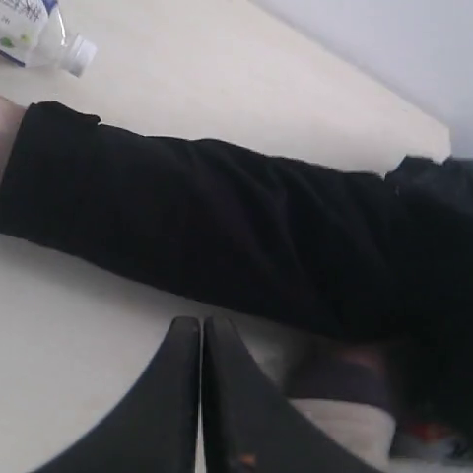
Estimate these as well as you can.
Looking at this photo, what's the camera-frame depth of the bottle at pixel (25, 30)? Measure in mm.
351
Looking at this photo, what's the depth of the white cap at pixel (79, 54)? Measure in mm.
384
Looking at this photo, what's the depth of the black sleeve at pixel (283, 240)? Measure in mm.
364
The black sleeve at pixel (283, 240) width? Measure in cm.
11.9
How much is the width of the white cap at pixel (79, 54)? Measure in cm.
2.2
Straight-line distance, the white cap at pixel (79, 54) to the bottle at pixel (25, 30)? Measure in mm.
45
